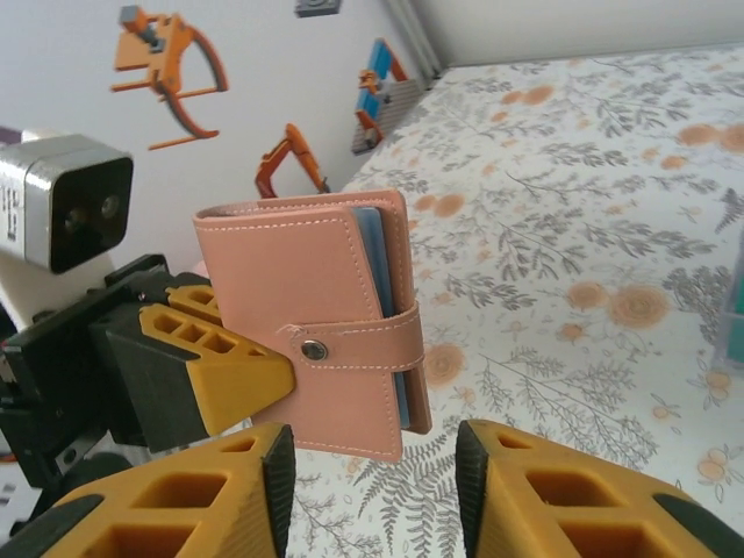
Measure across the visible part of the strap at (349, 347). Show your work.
Physical size: about 5.4 cm
Opposite edges: (290, 358), (422, 335)
Size in pixels = sqrt((422 - 290)^2 + (358 - 335)^2) = 134 px
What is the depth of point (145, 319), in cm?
18.0
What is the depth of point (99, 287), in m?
0.212
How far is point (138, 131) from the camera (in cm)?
62.0
